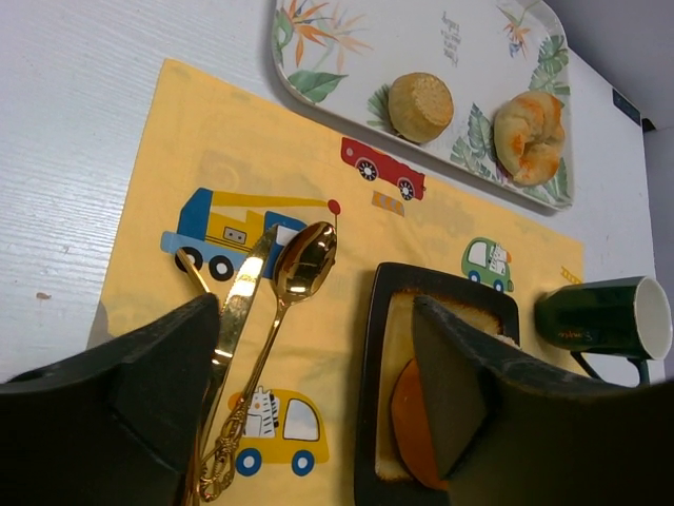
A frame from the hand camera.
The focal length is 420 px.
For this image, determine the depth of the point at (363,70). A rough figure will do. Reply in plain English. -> The point at (363,70) is at a depth of 0.39 m.
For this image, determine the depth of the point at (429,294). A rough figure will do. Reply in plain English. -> The point at (429,294) is at a depth of 0.37 m.
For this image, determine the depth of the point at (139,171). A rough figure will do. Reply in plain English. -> The point at (139,171) is at a depth of 0.27 m.
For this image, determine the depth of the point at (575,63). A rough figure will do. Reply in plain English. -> The point at (575,63) is at a depth of 0.65 m.
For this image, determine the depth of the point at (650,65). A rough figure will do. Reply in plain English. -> The point at (650,65) is at a depth of 0.67 m.
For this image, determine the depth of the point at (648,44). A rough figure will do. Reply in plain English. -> The point at (648,44) is at a depth of 0.64 m.
